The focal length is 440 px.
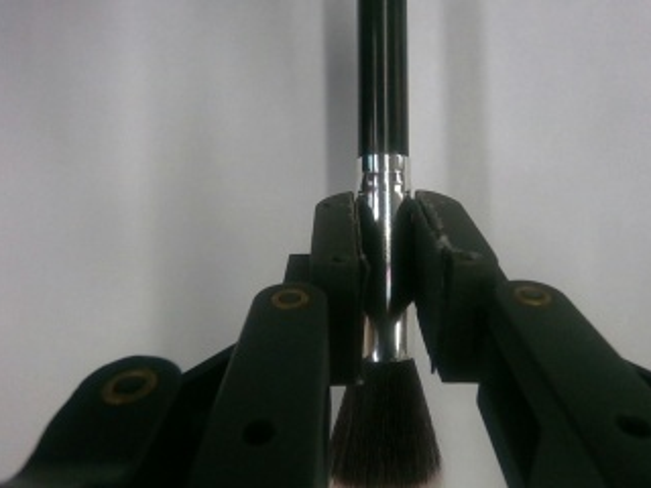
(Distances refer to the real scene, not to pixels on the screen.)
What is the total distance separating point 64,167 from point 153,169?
0.033m

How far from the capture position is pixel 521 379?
0.194 feet

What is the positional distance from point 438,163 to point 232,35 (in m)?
0.088

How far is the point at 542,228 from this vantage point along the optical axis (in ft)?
0.474

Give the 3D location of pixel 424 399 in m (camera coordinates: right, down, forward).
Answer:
(0.021, 0.034, 0.094)

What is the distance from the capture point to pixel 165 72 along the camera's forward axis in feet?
0.537

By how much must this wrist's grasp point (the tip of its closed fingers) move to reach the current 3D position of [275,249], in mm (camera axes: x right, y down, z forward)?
(-33, -5, 42)

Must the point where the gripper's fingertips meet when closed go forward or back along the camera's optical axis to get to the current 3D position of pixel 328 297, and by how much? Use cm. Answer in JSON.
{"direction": "back", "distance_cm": 3.5}

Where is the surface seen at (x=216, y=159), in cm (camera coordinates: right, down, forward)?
(-3.8, -3.0, 15.9)

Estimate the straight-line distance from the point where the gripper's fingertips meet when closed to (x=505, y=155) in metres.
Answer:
0.069

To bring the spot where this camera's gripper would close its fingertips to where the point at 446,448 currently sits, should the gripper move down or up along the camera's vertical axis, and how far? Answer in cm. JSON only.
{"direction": "down", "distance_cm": 6.0}

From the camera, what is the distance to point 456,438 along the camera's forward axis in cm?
14.2

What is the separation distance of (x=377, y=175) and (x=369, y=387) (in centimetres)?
4.5

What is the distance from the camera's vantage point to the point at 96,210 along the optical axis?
162 mm

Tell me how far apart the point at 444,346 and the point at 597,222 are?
0.099 m

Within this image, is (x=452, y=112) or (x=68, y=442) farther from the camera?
(x=452, y=112)

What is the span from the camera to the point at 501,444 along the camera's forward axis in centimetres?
6.7

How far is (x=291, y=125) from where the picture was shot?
15.7 centimetres

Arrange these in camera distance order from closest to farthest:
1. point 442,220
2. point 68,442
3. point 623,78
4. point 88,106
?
point 68,442
point 442,220
point 623,78
point 88,106

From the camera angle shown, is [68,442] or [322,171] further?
[322,171]

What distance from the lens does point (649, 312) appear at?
0.138 metres

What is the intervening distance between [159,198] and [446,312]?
0.119 m

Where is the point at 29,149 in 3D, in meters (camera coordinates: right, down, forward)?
(-0.107, -0.034, 0.167)

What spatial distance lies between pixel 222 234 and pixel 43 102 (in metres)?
0.084

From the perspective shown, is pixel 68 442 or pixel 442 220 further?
pixel 442 220

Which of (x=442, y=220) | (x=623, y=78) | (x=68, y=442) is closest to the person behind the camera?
(x=68, y=442)

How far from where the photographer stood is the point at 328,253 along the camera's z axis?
8.0 centimetres
